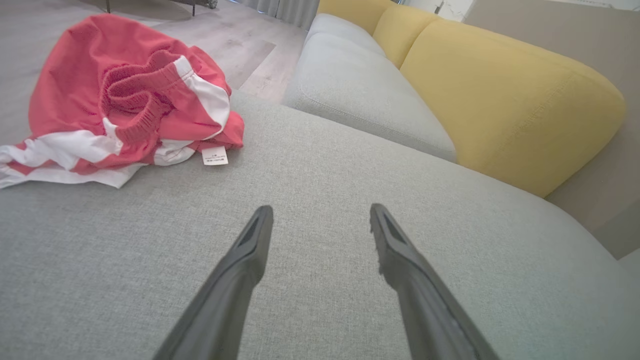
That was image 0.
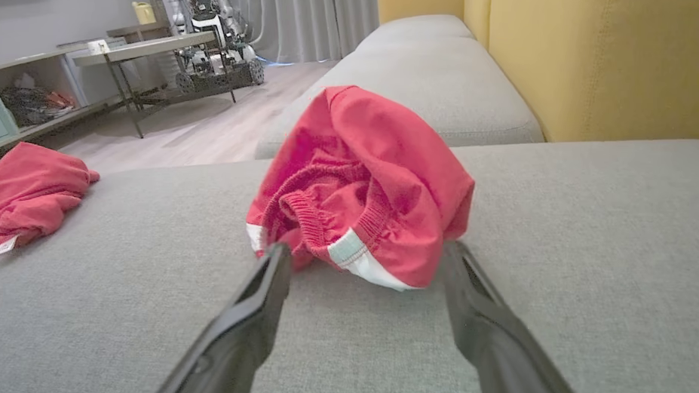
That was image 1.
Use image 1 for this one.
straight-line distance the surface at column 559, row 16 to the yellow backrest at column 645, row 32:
0.17 meters
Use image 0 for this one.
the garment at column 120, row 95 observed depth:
0.24 meters
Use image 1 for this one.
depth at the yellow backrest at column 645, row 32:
0.50 meters
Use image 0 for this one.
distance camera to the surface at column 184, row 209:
0.24 meters
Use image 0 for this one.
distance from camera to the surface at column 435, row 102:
1.05 meters
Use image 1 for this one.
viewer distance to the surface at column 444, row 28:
1.87 meters
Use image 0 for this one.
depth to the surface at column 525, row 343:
0.26 meters
